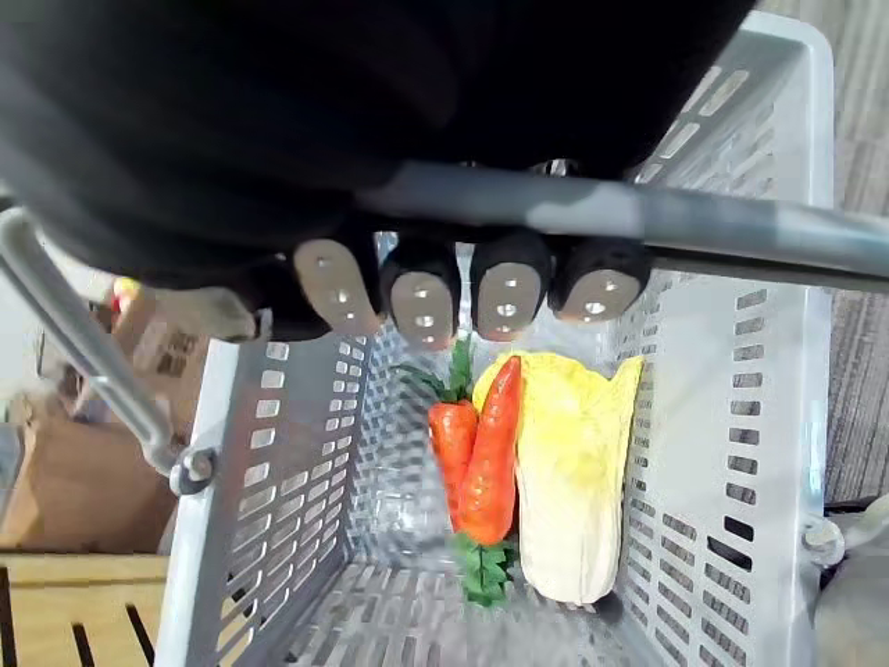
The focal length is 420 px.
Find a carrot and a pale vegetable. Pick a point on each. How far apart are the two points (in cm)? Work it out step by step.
Carrot: pixel (489, 485), depth ≈ 29.3 cm
Pale vegetable: pixel (575, 413), depth ≈ 29.8 cm
Difference across the image ≈ 8.0 cm
Depth difference = 29.8 - 29.3 = 0.5 cm
Distance = √(difference across the image² + depth difference²) = √(8.0² + 0.5²) = 8.0 cm
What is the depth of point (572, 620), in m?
0.29
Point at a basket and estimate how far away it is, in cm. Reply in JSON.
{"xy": [313, 559], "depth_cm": 26.9}
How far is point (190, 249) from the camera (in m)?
0.06
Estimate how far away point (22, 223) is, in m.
0.08
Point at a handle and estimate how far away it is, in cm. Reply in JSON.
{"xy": [25, 263], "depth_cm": 7.8}
